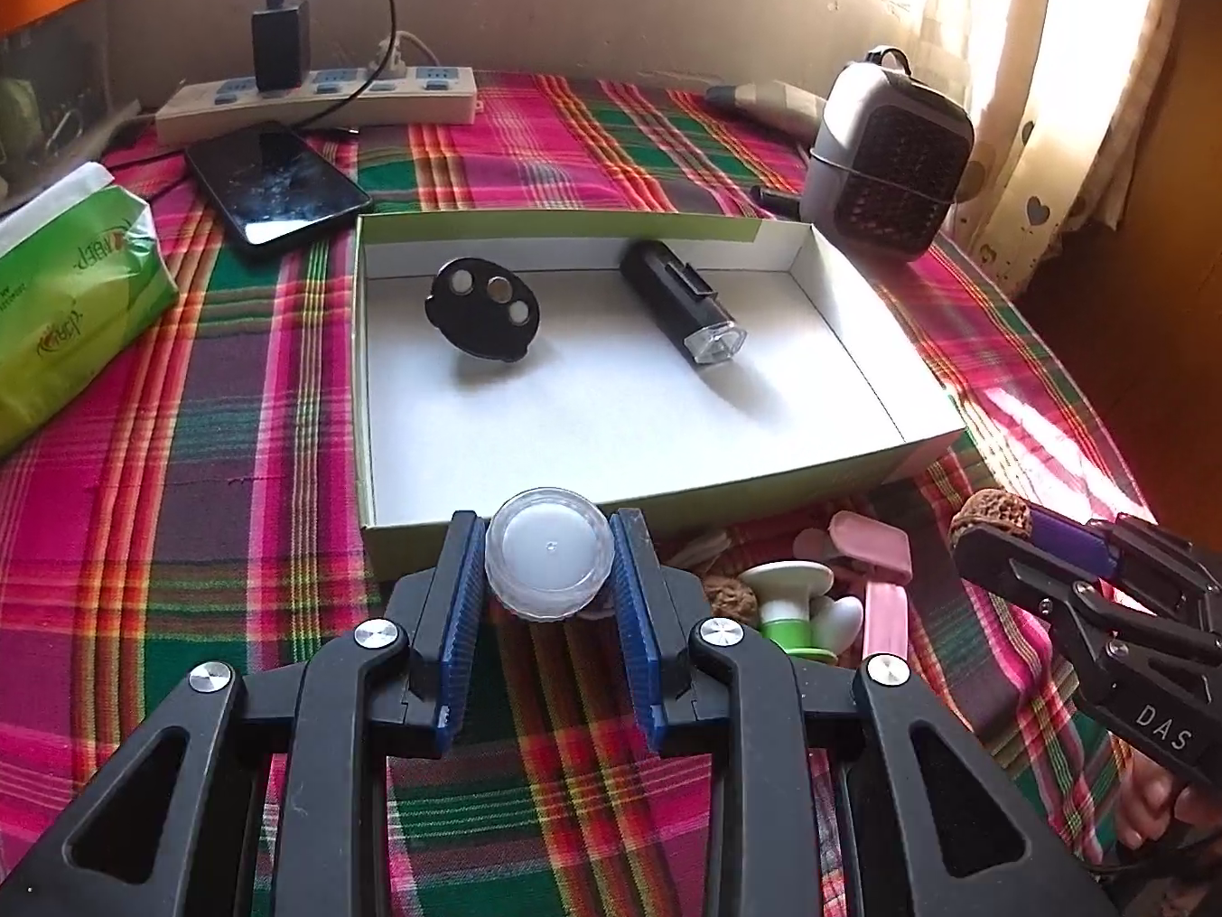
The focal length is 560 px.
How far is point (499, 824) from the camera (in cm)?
11.6
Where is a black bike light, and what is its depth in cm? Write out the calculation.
Location: (682, 304)
Edges: (655, 320), (706, 282)
Apparent size = sqrt((706 - 655)^2 + (320 - 282)^2) = 64 px
True size ≈ 2.9 cm
Depth = focal length * true size / apparent size = 560 * 2.9 / 64 = 25.4 cm
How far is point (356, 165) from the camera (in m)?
0.320
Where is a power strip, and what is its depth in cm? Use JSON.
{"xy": [321, 97], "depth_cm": 34.2}
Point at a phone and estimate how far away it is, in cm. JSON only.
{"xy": [275, 191], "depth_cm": 27.5}
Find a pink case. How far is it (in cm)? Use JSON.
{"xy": [876, 566], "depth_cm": 16.1}
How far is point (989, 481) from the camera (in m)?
0.223
